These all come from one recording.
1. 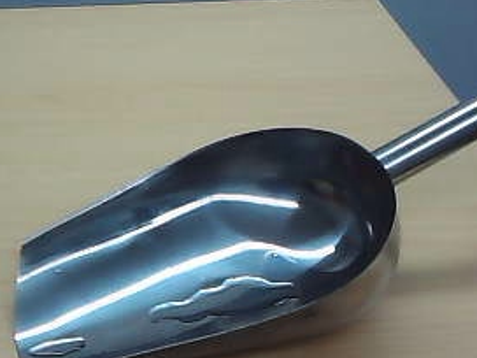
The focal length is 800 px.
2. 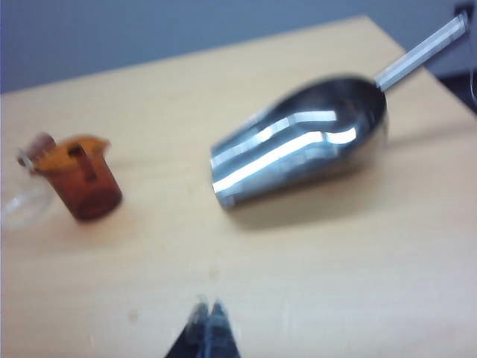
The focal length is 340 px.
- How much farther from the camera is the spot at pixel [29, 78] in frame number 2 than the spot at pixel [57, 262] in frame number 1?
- 147.6 cm
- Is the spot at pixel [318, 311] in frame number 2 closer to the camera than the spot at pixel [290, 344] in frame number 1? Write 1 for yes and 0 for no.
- 1
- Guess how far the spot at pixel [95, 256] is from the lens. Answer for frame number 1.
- 35.7 cm
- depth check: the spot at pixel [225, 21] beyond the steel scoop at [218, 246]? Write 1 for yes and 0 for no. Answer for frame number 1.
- 1
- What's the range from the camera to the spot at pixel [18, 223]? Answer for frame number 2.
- 34.6 cm
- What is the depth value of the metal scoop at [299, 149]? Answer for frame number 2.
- 31.0 cm
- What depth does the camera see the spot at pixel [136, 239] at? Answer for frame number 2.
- 29.7 cm
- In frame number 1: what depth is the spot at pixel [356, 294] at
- 32.8 cm
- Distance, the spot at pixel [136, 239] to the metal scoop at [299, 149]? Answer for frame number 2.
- 16.6 cm
